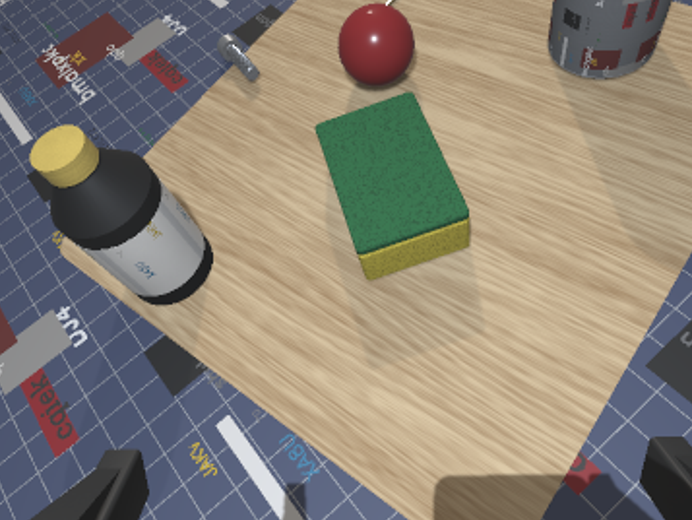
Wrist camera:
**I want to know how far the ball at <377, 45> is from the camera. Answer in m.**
0.399 meters.

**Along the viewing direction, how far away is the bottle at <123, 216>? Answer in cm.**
30.9 centimeters.

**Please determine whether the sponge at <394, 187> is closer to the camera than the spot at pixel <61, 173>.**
No.

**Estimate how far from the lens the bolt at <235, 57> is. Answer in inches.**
18.6 inches.

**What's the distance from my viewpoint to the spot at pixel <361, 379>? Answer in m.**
0.330 meters.

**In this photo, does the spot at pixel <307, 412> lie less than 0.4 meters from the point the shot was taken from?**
Yes.

